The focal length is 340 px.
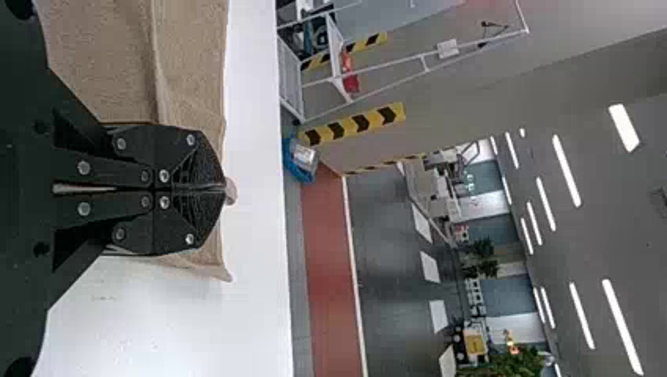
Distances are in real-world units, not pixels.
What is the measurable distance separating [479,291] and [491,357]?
605.5 centimetres

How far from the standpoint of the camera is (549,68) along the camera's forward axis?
1.978 metres

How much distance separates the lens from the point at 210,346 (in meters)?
0.338

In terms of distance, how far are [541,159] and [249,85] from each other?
7993mm

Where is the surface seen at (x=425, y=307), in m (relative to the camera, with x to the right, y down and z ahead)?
(1.478, 2.046, 5.799)

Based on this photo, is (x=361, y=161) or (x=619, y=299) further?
(x=619, y=299)

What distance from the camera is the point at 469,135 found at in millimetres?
2651

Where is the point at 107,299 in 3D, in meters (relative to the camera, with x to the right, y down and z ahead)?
(-0.177, 0.086, 0.259)

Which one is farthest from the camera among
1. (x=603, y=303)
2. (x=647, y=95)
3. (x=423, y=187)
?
(x=423, y=187)

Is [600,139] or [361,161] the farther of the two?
[600,139]

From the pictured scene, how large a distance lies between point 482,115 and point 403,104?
0.587 metres

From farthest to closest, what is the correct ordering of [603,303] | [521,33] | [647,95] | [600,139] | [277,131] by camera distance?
[603,303] → [600,139] → [647,95] → [521,33] → [277,131]

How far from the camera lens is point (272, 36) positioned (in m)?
0.636

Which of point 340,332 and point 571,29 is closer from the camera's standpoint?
point 571,29

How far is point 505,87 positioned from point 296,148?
137.5 cm

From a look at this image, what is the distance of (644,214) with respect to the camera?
350.3cm

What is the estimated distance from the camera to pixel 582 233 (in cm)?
567.7

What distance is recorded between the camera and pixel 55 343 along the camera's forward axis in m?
0.223

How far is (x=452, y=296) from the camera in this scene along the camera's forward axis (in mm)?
9559

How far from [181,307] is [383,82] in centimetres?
224.7

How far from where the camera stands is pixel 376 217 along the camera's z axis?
13.781ft

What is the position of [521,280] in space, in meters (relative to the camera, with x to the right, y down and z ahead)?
(7.164, 3.663, 13.302)

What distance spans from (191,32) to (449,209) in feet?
29.835
